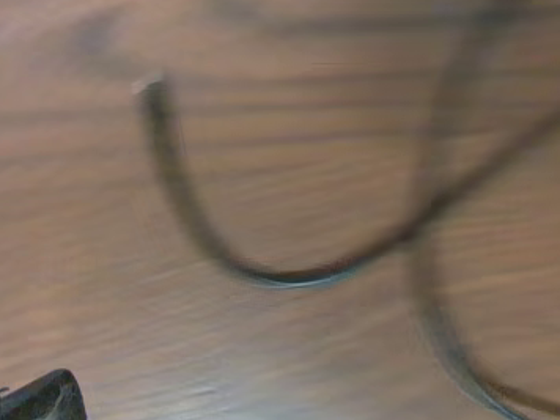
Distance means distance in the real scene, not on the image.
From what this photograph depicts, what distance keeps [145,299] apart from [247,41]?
13.6 cm

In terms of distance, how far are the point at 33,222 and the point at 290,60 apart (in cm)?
15.2

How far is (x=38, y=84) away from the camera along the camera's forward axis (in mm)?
274

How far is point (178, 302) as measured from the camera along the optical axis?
253 millimetres

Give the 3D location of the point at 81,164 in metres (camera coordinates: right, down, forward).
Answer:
(-0.099, -0.023, 0.267)

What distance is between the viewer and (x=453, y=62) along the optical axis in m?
0.24

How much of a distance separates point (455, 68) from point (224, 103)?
11.3 centimetres

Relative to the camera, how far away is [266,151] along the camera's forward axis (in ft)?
0.82

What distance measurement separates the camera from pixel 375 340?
23.5 centimetres

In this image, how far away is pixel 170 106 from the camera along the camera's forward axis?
261 millimetres

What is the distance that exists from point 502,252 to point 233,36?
0.17 meters

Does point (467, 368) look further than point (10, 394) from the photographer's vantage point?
No

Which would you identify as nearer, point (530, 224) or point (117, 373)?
point (530, 224)

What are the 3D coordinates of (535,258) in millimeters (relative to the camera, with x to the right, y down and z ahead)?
(119, 22, 226)

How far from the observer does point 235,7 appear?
26.0cm

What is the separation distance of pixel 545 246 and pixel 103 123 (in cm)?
22.3

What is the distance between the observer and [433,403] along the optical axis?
0.750 ft

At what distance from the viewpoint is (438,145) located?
0.780 ft

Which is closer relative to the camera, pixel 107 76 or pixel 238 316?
pixel 238 316

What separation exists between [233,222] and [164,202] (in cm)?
3.6

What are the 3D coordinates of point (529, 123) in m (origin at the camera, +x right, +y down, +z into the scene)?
(0.117, -0.041, 0.231)
